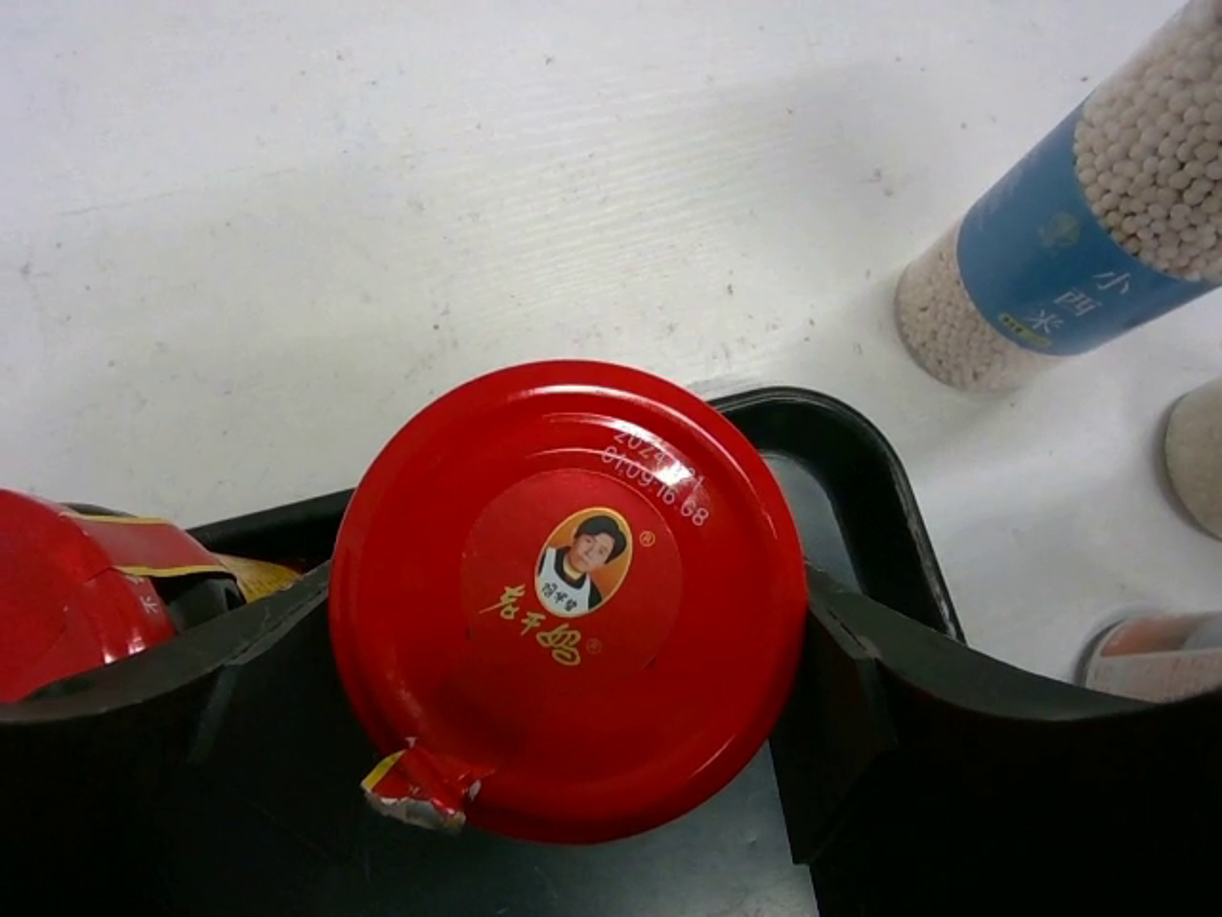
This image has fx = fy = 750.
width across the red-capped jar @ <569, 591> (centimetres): 6.4
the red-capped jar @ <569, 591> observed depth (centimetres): 10.0
